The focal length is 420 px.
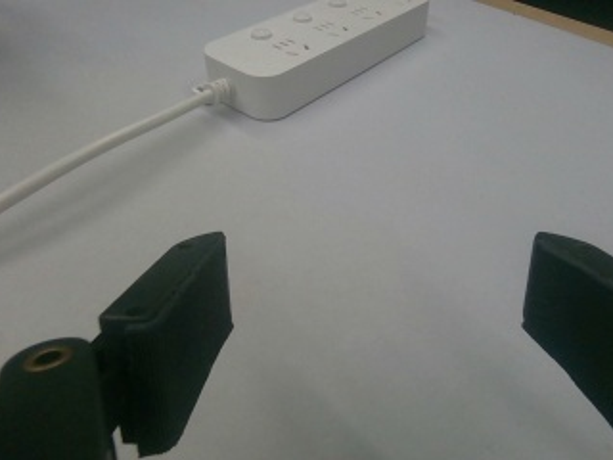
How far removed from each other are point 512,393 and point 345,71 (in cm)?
23.5

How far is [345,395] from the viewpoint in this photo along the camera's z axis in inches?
5.94

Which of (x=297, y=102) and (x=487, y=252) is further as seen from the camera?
(x=297, y=102)

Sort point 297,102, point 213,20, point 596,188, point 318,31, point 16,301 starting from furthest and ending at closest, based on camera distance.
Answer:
point 213,20 → point 318,31 → point 297,102 → point 596,188 → point 16,301

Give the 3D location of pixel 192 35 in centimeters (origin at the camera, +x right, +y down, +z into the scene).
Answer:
(-9.8, -16.9, 36.5)

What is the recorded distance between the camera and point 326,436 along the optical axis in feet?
0.47

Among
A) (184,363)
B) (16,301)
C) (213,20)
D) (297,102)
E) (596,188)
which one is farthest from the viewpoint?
(213,20)

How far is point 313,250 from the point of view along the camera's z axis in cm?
19.8

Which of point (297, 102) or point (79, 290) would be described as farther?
point (297, 102)

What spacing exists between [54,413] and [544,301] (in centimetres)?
9.1

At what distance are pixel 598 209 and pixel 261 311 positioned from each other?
0.609 ft

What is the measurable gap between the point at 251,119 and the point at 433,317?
0.17 m

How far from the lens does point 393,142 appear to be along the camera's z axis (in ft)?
0.84

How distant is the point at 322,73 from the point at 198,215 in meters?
0.14

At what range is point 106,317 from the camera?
6.6 centimetres

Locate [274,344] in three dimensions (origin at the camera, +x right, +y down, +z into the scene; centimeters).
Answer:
(-1.2, 4.5, 16.6)

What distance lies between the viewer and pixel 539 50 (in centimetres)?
34.6

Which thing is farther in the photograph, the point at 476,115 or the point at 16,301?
the point at 476,115

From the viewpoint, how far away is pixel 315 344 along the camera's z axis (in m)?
0.17

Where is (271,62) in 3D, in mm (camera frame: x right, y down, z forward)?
(-22, -106, 264)

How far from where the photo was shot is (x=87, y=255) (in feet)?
0.65

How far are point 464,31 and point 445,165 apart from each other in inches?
8.09

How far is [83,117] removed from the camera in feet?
0.91
